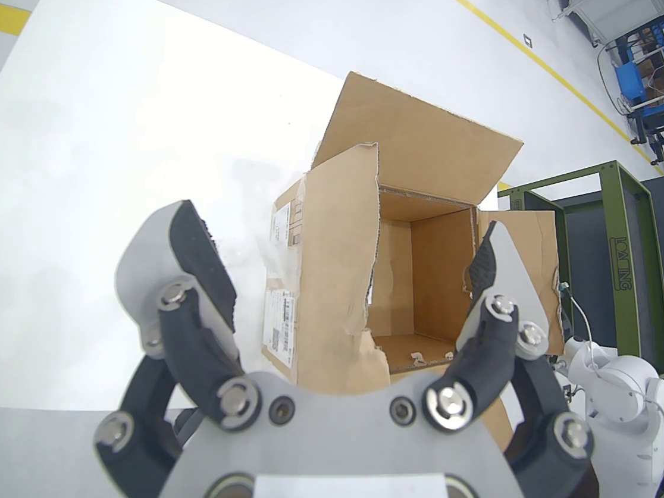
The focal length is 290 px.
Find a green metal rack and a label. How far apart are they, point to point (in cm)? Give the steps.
Green metal rack: at (619, 184), depth ≈ 83.3 cm
Label: at (280, 302), depth ≈ 37.0 cm
Offset in the image plane ≈ 95.7 cm
Depth offset = 83.3 − 37.0 = 46.3 cm
Straight-line distance = √(offset in the image plane² + depth offset²) = √(95.7² + 46.3²) = 106.3 cm
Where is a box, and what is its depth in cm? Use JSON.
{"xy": [375, 237], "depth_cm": 22.4}
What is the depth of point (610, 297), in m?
1.039
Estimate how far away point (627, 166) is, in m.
3.170
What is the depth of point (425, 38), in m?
1.763
